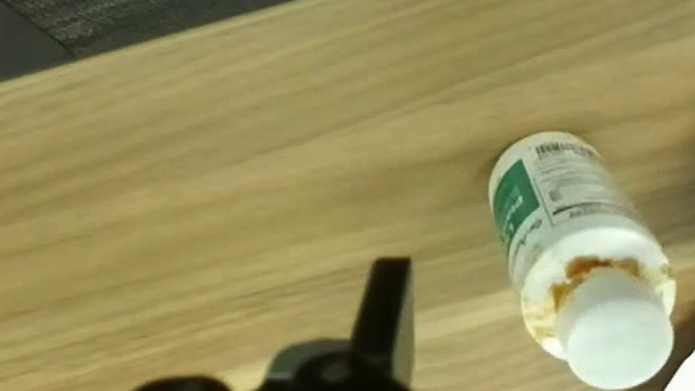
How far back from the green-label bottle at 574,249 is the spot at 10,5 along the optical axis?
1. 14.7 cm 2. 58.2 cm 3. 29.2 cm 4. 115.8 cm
4.
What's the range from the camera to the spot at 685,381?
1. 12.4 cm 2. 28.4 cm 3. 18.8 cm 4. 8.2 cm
2.
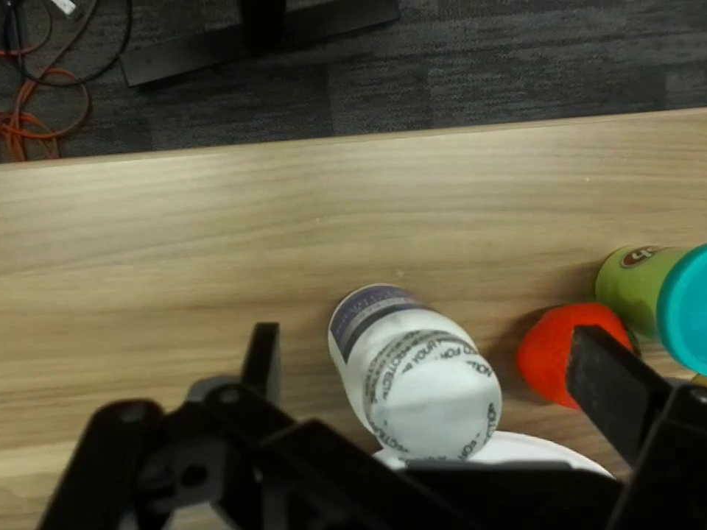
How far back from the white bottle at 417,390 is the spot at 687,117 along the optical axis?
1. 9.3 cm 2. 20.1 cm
1.
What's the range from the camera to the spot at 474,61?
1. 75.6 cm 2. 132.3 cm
2.
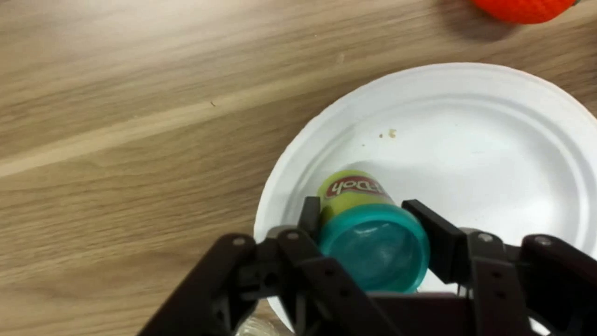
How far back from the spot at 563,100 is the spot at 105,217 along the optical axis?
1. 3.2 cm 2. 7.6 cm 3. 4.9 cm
3.
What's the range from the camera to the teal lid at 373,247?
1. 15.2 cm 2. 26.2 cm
1.
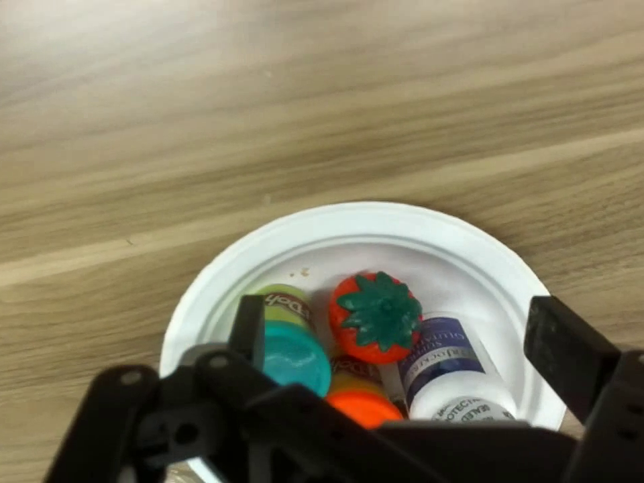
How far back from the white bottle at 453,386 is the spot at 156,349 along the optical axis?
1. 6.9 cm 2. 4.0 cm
1.
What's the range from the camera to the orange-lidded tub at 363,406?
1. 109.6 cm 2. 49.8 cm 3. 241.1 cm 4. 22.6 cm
4.
